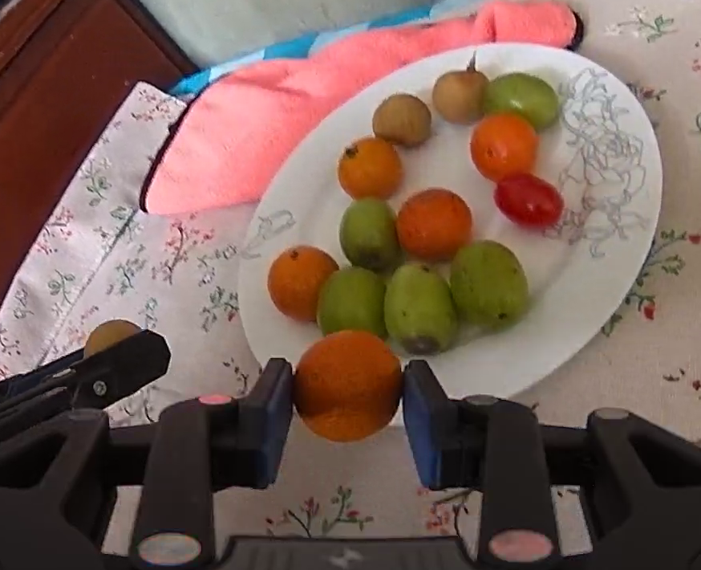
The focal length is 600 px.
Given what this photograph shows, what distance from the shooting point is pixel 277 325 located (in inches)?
10.63

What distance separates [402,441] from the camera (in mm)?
220

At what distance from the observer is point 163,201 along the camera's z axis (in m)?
0.381

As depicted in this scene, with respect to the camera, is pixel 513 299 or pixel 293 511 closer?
pixel 513 299

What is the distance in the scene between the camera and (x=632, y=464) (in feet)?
0.238

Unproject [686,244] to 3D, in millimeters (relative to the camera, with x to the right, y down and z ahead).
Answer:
(127, -13, 200)

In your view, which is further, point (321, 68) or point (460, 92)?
point (321, 68)

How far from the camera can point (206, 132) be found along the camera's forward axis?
0.380 m

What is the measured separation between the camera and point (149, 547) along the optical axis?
0.059m

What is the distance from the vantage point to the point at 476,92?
0.268 m

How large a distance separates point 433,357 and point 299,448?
6.9 centimetres

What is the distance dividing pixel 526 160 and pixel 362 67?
0.142 m

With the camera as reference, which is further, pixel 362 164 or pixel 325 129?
pixel 325 129

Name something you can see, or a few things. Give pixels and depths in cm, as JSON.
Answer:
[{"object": "red tomato", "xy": [527, 200], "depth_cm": 22.4}, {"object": "mandarin", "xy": [346, 386], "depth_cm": 13.3}]

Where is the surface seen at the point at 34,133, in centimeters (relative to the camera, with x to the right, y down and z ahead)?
(-26.2, -12.1, 43.3)

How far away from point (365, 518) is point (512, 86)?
0.189 m

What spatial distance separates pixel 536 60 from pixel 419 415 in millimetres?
221

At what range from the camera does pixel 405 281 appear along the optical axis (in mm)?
223
